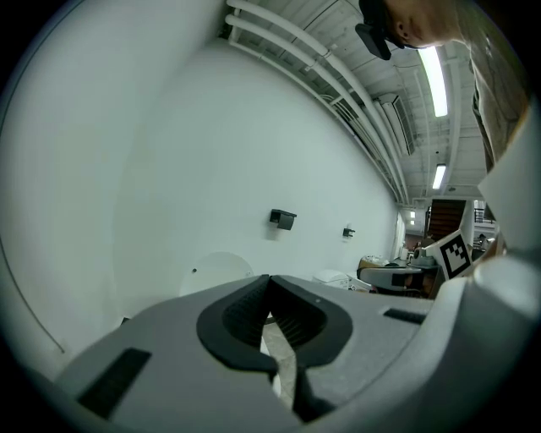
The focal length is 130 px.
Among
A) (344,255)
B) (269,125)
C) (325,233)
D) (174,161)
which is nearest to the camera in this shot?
(174,161)

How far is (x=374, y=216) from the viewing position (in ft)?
7.203

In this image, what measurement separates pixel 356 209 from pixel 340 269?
0.933 metres

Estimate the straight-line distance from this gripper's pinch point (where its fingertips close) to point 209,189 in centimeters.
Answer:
80.1

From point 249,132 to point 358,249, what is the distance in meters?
2.317

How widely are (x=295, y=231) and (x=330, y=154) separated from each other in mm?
1017

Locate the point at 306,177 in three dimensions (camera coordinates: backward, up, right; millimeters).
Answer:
(-1171, 363, 347)

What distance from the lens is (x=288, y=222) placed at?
96.2 centimetres

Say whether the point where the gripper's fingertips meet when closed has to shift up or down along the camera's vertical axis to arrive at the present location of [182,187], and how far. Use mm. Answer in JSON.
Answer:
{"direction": "up", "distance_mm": 223}

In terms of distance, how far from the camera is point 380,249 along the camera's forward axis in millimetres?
2718

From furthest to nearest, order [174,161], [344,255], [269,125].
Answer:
[344,255], [269,125], [174,161]

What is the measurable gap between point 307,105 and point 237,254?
5.542ft

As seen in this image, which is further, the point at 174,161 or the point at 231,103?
the point at 231,103

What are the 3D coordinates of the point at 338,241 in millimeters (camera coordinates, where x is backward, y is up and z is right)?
(-1527, -345, 889)

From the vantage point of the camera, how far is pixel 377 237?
7.957ft

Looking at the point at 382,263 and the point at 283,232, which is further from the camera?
the point at 382,263

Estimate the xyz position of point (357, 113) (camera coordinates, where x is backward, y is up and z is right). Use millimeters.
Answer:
(-1207, 1323, 1132)

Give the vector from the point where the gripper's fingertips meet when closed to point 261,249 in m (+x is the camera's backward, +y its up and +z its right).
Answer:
(-0.872, -0.222, -0.076)

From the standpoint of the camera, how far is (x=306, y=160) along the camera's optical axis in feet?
3.817

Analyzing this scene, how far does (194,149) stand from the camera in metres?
0.698

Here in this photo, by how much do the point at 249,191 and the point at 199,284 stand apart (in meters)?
0.659

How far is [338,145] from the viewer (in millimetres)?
1447

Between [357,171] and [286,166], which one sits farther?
[357,171]

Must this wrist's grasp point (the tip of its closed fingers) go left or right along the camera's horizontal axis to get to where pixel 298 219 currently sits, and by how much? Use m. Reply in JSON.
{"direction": "right", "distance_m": 0.254}

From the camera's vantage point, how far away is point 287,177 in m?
1.064

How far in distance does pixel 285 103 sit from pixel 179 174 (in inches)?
45.19

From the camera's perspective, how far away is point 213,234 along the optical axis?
2.621ft
